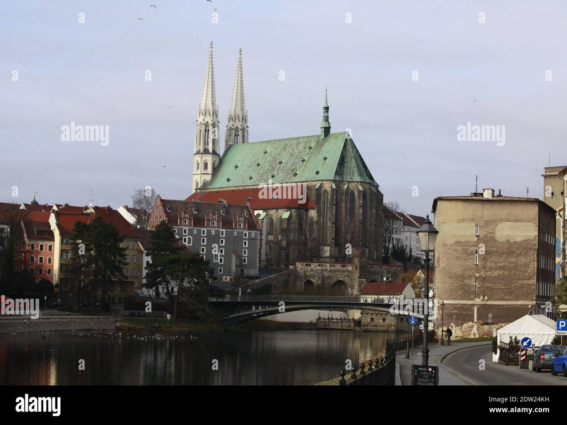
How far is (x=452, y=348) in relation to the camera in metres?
57.0

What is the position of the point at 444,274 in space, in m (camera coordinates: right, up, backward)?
(12.42, -4.74, -72.45)

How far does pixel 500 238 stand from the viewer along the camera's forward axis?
71957 millimetres

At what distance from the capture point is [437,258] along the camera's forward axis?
242 feet

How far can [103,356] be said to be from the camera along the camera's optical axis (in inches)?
2508

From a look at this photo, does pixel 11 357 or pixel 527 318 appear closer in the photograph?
pixel 527 318

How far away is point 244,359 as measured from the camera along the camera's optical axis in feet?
214

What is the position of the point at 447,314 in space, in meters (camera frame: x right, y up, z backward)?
(12.53, -7.80, -71.95)

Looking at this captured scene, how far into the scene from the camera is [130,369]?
56.4 m

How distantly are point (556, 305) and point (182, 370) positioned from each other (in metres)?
22.1

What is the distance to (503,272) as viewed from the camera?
71457mm

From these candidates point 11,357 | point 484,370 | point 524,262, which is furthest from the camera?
point 524,262

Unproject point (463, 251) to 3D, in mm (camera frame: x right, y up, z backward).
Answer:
(13793, -2980, -72141)

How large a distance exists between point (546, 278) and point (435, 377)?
53.2 m

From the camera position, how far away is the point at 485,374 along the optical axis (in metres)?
37.4

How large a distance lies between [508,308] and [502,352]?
1070 inches

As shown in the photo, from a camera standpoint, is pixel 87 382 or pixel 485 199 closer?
pixel 87 382

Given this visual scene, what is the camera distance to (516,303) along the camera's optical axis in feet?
234

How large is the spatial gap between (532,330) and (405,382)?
1547 centimetres

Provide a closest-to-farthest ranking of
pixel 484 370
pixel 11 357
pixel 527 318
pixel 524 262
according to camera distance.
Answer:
pixel 484 370, pixel 527 318, pixel 11 357, pixel 524 262

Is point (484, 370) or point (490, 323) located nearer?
point (484, 370)

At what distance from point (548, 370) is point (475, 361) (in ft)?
17.0

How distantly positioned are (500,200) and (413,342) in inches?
651
